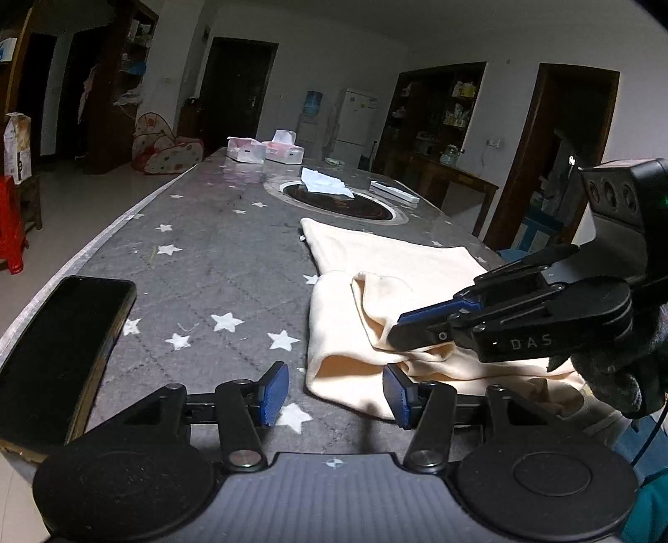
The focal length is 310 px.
[request] What's the distance from my viewpoint to the spot at x=279, y=267?
a) 31.7 centimetres b) 64.5 centimetres
[reply] a) 31.7 centimetres
[request] Please verify whether the lens is less than 830 centimetres from the spot at x=282, y=78.
a) Yes b) No
[reply] a) Yes
[request] how far away is the spot at x=526, y=344 from the camera in this shot
a) 7.2 centimetres b) 12.1 centimetres
[reply] b) 12.1 centimetres
